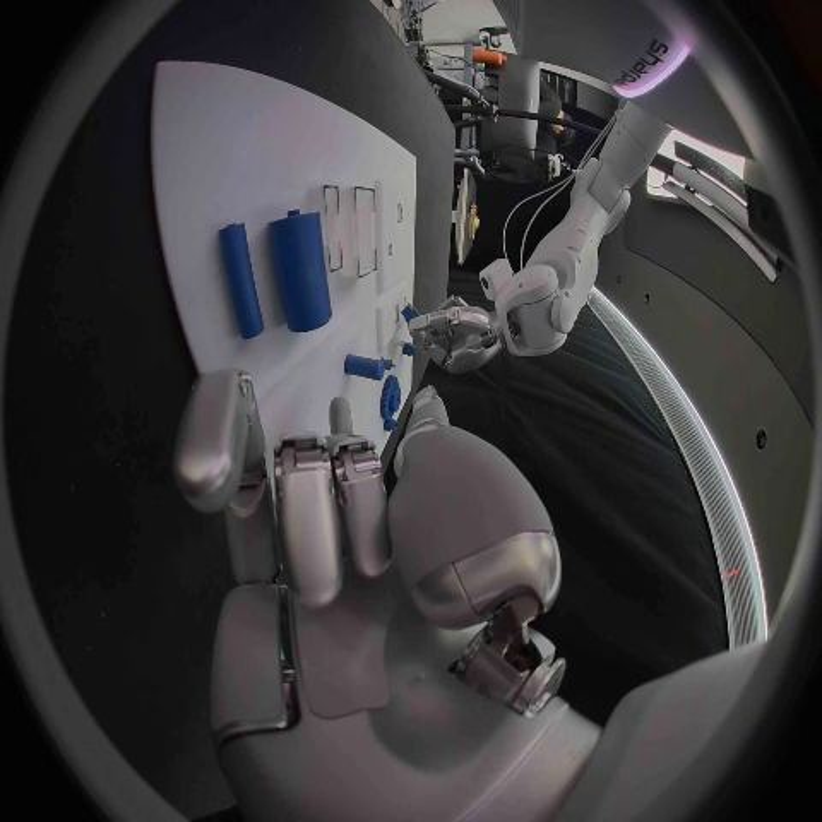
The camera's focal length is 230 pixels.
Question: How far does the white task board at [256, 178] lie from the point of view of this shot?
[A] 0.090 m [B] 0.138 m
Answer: A

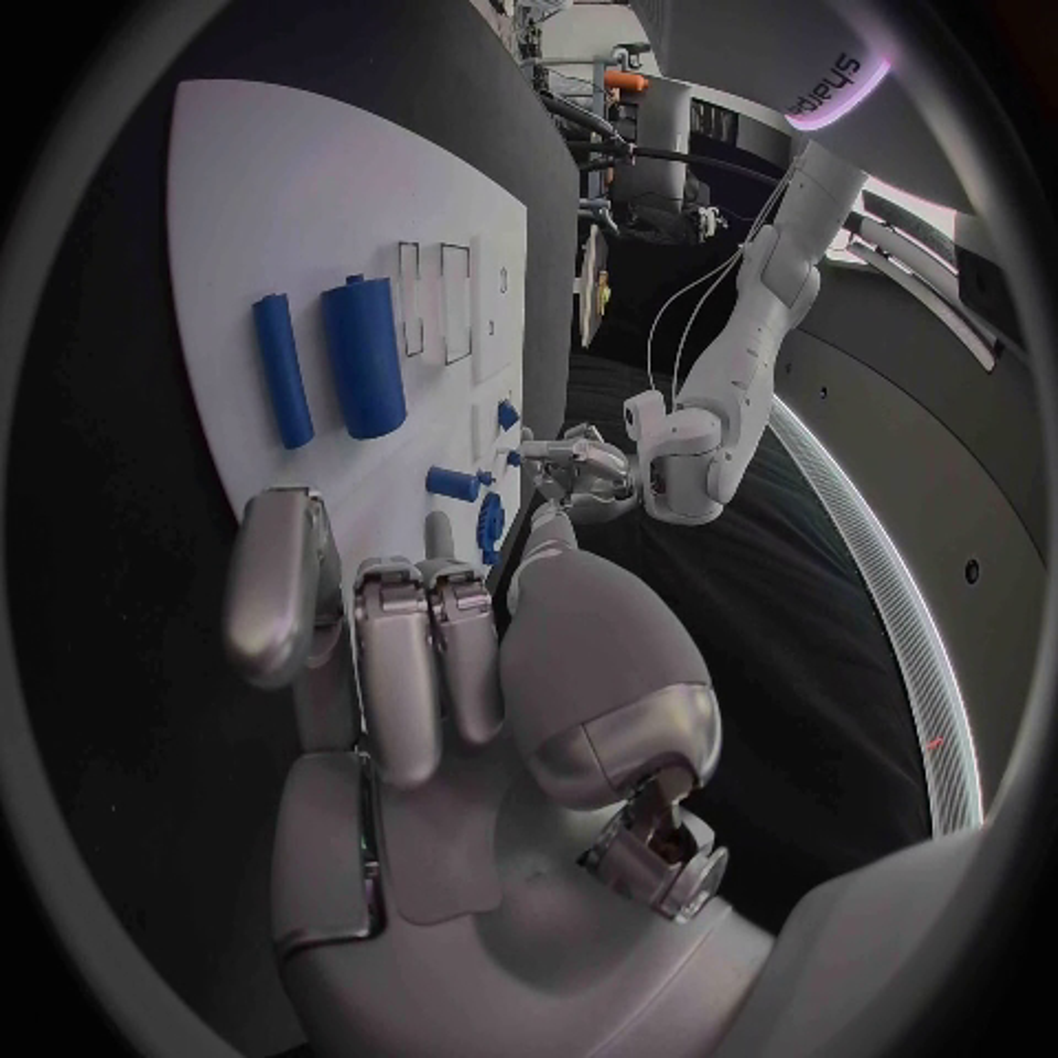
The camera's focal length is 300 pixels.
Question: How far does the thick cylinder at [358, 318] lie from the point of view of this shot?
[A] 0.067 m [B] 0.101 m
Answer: B

